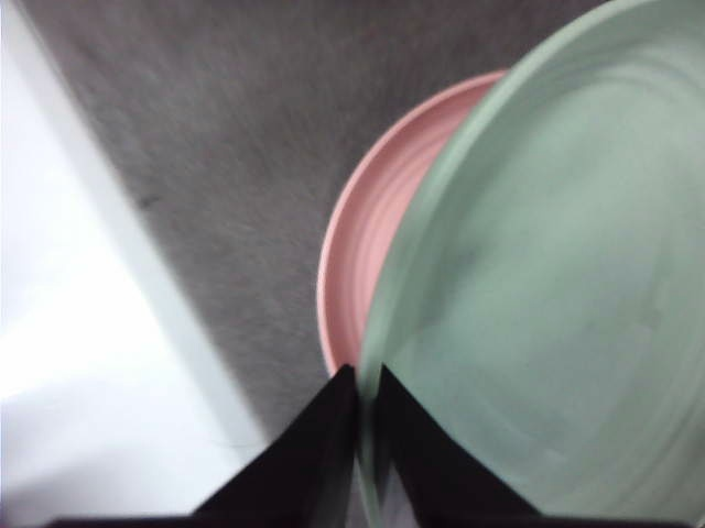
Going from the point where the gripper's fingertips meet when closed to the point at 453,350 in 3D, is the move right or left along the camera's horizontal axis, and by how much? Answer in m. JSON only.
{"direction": "right", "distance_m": 0.026}

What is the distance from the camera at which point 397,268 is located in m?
0.110

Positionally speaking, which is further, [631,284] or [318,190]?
[318,190]

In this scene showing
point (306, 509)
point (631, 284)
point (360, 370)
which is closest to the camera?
point (306, 509)

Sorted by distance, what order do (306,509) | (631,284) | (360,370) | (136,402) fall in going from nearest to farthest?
(306,509), (360,370), (631,284), (136,402)

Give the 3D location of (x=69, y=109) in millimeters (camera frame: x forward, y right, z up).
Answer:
(249, -146, 77)

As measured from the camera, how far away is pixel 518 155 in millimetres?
134

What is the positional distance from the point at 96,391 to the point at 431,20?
25.2 centimetres

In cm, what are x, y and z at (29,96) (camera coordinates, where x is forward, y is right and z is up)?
(24.9, -16.6, 8.4)

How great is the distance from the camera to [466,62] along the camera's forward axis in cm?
26.0

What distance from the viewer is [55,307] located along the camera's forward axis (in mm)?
243

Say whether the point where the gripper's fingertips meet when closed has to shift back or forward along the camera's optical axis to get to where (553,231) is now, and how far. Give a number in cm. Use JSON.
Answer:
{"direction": "forward", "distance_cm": 3.1}

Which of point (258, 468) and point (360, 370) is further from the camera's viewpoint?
point (360, 370)

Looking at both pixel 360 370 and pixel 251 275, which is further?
pixel 251 275

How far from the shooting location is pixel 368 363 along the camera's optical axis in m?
0.111

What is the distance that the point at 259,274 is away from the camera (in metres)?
0.248

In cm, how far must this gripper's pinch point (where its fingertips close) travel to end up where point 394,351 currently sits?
1.1

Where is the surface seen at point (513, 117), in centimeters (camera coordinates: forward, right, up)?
(12.2, 3.7, 3.6)

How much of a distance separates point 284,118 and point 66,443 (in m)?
0.191

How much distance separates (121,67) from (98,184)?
6.1 cm

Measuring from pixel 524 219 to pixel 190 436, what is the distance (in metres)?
0.190

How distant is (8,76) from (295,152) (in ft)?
0.490

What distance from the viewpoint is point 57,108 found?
249mm

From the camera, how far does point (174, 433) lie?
24.3 cm

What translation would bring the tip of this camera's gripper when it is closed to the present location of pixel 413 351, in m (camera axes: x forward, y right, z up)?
(0.012, 0.013, 0.005)

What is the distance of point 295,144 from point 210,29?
2.91 inches

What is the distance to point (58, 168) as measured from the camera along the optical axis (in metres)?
0.247
